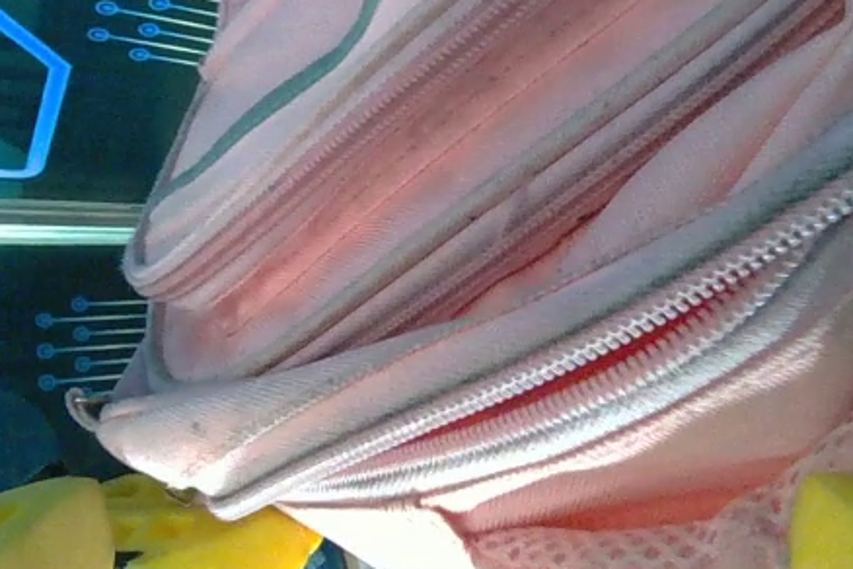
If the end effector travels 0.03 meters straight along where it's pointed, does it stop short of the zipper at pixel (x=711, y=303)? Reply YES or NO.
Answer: NO
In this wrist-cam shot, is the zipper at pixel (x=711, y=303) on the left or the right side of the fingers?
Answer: right
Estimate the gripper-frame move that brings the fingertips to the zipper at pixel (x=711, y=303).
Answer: right by 0.033 meters; up by 0.022 meters; forward by 0.013 meters
